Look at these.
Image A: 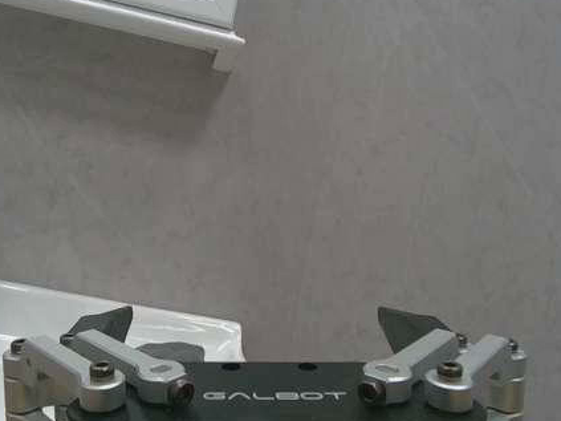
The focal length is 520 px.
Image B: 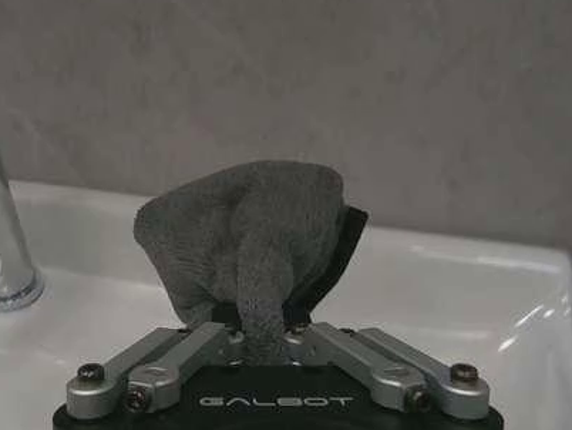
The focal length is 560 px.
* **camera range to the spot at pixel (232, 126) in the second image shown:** 392 mm.
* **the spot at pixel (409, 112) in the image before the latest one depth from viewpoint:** 828 mm.
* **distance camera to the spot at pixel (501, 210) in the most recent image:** 389 mm.
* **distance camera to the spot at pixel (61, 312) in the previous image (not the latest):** 685 mm.
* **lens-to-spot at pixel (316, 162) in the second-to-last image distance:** 794 mm.
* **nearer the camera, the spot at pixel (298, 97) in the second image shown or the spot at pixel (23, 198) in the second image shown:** The spot at pixel (298, 97) in the second image shown.
